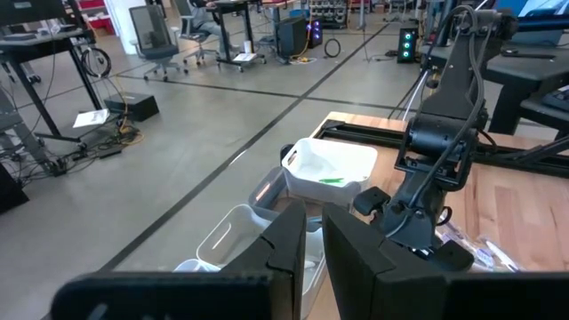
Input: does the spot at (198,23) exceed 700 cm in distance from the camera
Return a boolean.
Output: false
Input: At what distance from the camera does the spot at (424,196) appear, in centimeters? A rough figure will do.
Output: That's 32 cm.
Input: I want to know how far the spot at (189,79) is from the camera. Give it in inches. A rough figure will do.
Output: It's about 151 in away.
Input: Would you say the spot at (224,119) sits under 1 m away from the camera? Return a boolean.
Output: false
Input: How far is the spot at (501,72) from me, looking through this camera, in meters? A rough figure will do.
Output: I'd estimate 0.82 m.
